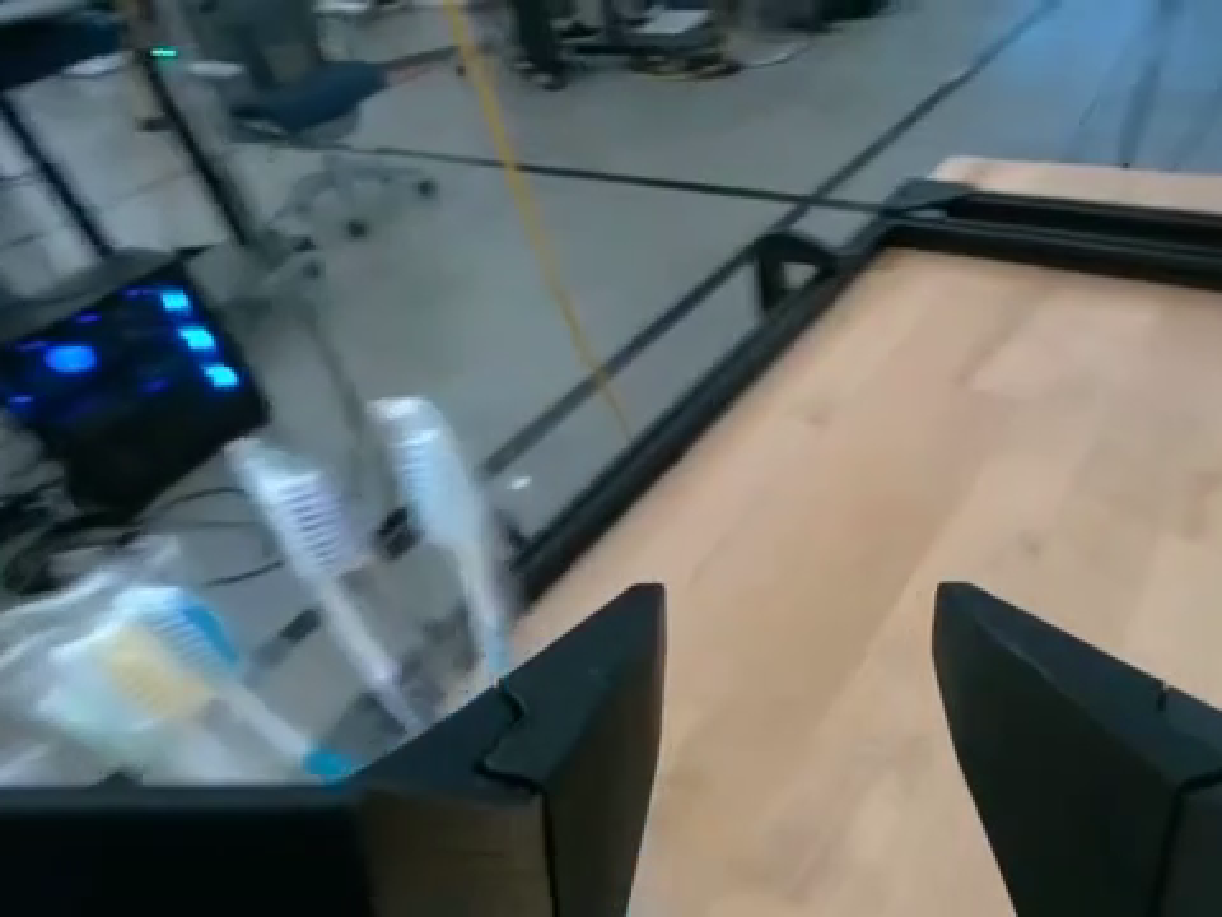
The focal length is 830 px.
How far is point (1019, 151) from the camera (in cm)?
269.0
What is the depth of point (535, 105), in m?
4.081
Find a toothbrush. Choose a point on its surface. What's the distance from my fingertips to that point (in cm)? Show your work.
Where the fingertips would meet: at (796, 610), depth ≈ 11.0 cm
Toothbrush: at (454, 520), depth ≈ 20.8 cm
Forward = object depth − fingertip depth = 20.8 − 11.0 = 9.8 cm
Right of the fingertips ≈ -7.7 cm
Down from the fingertips ≈ -0.5 cm
Straight-line distance = √(forward² + right² + down²) = √(9.8² + (-7.7)² + (-0.5)²) = 12.5 cm
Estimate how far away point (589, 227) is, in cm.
281.5
